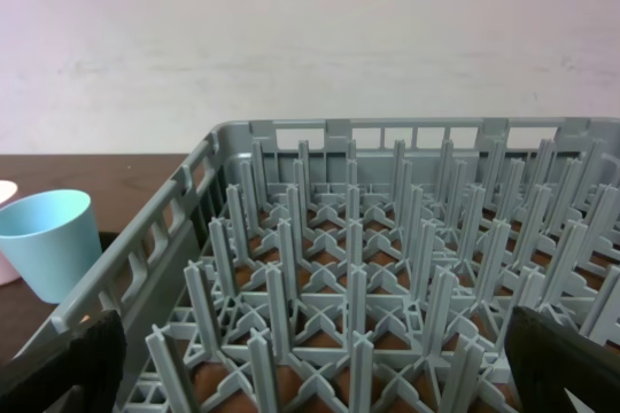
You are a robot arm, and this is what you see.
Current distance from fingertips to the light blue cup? ~35.0 cm
